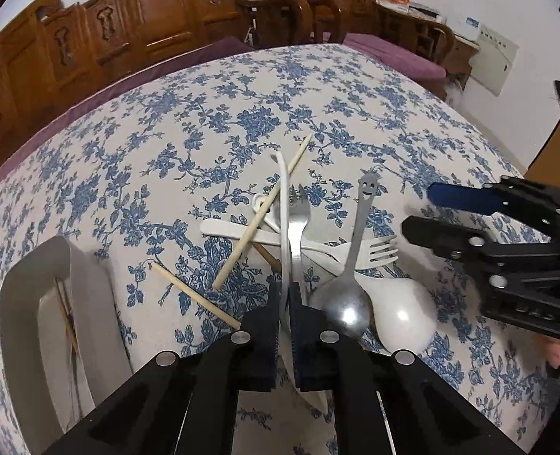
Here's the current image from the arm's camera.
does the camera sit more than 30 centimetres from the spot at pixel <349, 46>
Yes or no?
Yes.

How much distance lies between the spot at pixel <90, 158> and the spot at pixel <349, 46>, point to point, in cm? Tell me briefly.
Around 92.3 centimetres.

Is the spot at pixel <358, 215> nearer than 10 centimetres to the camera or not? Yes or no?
No.

